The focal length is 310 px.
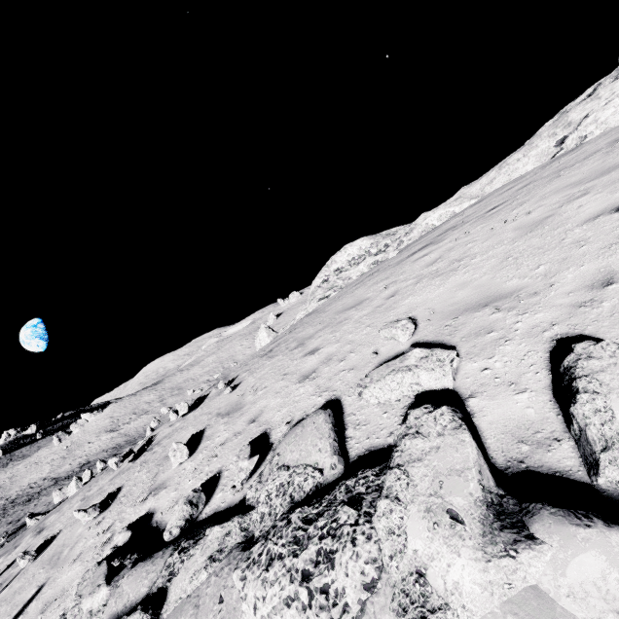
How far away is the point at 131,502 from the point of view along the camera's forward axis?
6.38 metres

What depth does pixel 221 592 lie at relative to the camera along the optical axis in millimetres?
2752

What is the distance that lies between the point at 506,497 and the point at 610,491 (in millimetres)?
653

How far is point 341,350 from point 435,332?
2.13 meters

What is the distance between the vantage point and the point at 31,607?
5.23 m

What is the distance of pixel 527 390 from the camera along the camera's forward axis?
10.1 ft

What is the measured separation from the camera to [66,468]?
50622 mm

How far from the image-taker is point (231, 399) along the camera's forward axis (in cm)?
808

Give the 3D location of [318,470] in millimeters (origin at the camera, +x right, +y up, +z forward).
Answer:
(106, -1843, 3551)

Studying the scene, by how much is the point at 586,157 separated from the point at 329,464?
9621 millimetres

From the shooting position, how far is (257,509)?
3.55 m

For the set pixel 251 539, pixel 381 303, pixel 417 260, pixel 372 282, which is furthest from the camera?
pixel 372 282

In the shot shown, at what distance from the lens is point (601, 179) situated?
19.4 ft

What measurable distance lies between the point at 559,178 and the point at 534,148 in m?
5.65

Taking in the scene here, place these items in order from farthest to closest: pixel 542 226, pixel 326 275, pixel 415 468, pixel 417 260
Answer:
pixel 326 275 → pixel 417 260 → pixel 542 226 → pixel 415 468

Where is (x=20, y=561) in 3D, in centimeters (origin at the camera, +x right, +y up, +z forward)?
(-630, -550, 678)

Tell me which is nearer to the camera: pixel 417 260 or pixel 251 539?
pixel 251 539

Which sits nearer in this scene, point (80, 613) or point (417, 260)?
point (80, 613)

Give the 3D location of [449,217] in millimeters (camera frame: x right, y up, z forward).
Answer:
(5758, 3780, 12850)

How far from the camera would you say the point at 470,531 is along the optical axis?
1985 millimetres

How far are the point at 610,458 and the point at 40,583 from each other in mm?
8946

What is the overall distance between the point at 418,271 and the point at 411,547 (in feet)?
21.9

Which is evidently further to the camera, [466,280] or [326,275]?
[326,275]
